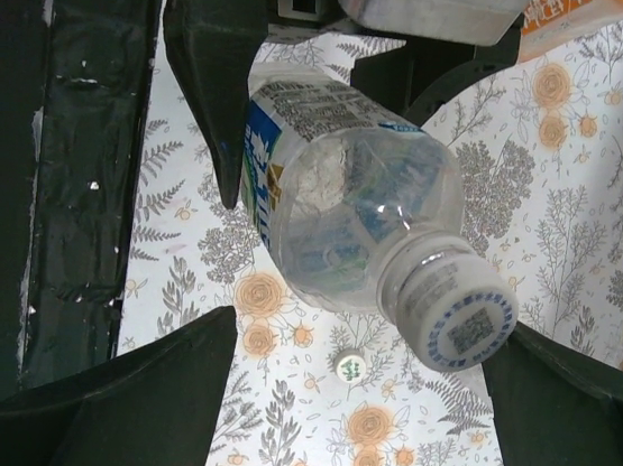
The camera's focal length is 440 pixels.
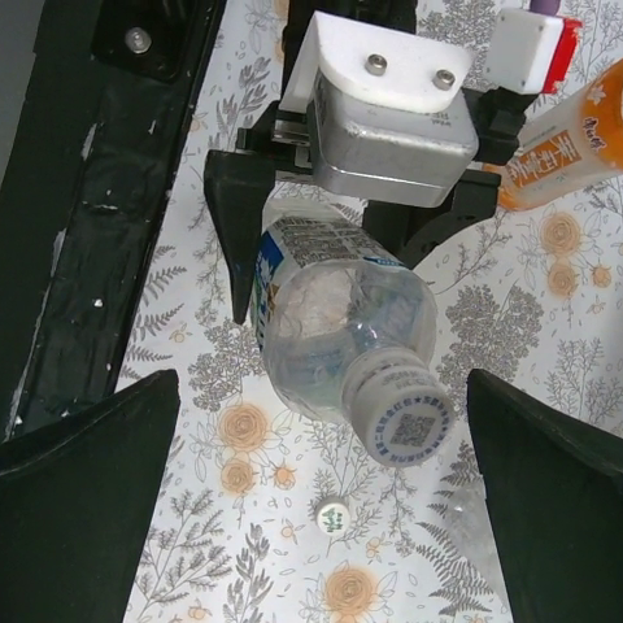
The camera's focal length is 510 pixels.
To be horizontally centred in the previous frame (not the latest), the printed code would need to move left.
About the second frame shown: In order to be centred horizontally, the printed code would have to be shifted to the left.
